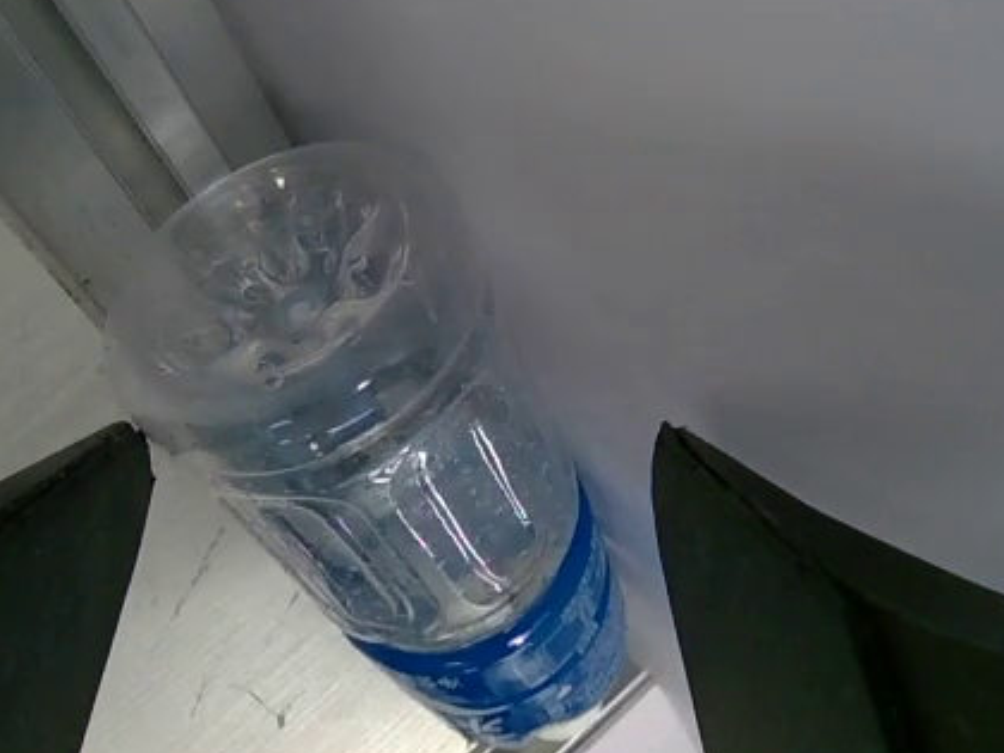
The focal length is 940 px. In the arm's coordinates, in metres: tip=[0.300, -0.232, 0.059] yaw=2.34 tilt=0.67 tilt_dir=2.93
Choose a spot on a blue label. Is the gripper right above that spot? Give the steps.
Blue label: at (536, 675)
Where the gripper would land: (274, 323)
Error right in the picture ~ 0.035 m
Error up in the picture ~ -0.079 m
Picture right, in the arm's axes = (cos(yaw), sin(yaw)) = (cos(2.34), sin(2.34)) = (-0.696, 0.718)
Picture up, in the arm's axes = (-sin(yaw), cos(yaw)) = (-0.718, -0.696)
Move = error right * picture right + error up * picture up = 0.035 * (-0.696, 0.718) + (-0.079) * (-0.718, -0.696) = (0.032, 0.080) m
Goal = tip + move = (0.300, -0.232) + (0.032, 0.080) = (0.332, -0.152) m
Distance to move = sqrt(0.032**2 + 0.080**2) = 0.086 m
Lined up (within 0.02 m)? 0.086 >= 0.02, so no
